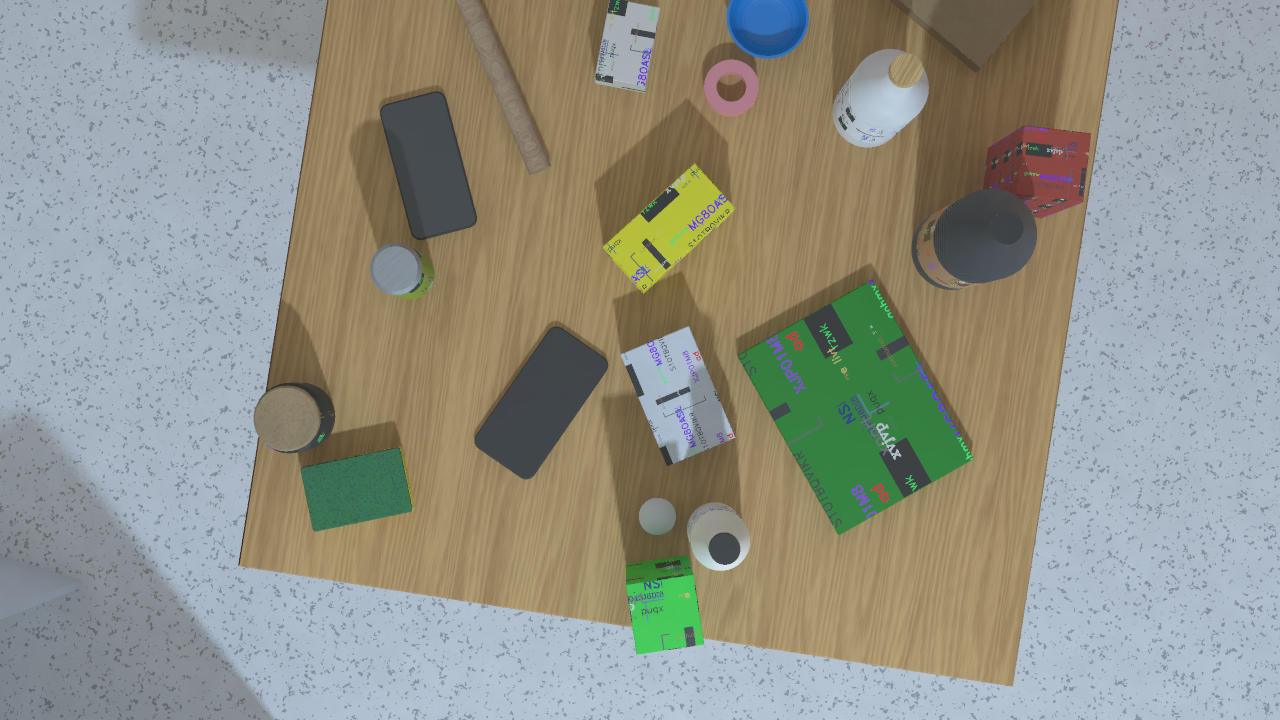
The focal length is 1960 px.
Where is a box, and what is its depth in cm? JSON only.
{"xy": [677, 396], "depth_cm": 205.5}
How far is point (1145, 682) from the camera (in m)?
3.07
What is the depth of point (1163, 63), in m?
3.07
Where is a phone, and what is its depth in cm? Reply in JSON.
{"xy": [541, 402], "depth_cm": 210.8}
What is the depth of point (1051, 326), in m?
2.12
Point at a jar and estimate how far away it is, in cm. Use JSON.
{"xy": [294, 417], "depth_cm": 201.6}
